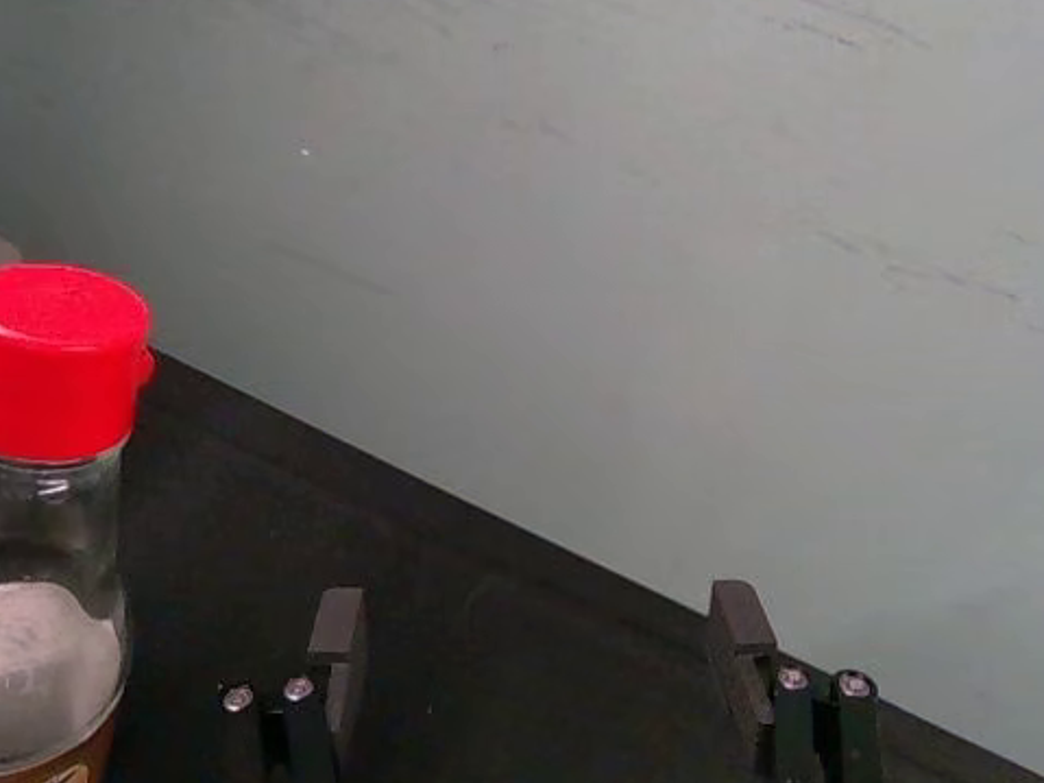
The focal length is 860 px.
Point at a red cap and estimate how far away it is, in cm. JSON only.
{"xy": [51, 358], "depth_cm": 12.9}
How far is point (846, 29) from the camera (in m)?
0.58
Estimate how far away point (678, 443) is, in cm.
70.0
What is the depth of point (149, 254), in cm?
79.8
